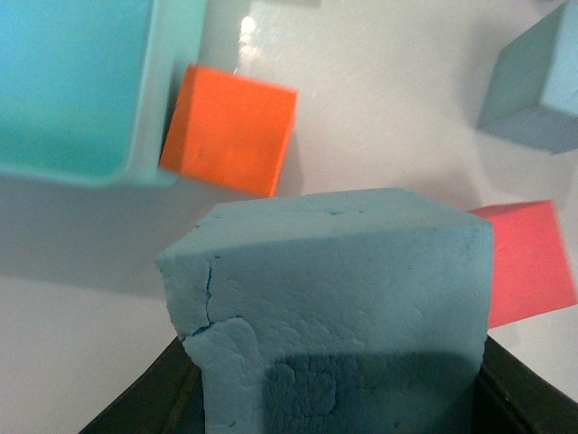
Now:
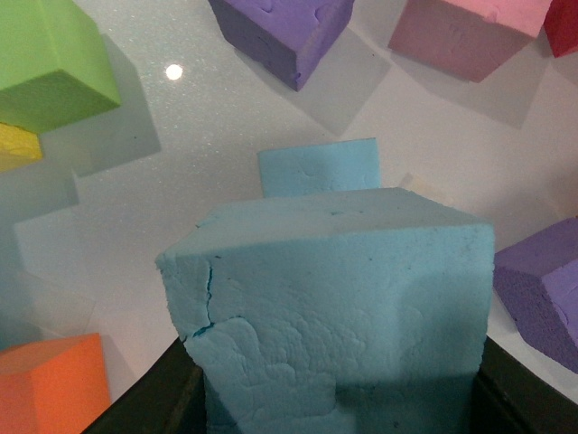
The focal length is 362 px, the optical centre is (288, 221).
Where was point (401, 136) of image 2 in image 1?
out of view
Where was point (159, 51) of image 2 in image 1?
out of view
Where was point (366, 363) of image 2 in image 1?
moved
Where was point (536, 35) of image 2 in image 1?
out of view
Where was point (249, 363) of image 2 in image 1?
moved
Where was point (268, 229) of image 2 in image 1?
moved
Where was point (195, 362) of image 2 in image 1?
on the gripper
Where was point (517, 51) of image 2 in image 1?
out of view
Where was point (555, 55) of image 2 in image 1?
out of view
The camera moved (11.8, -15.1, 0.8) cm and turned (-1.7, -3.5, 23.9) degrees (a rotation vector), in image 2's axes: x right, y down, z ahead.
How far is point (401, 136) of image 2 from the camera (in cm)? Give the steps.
In image 1: out of view, so can't triangulate
Depth ≈ 23.8 cm
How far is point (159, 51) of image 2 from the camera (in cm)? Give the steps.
In image 1: out of view, so can't triangulate
Depth ≈ 24.2 cm
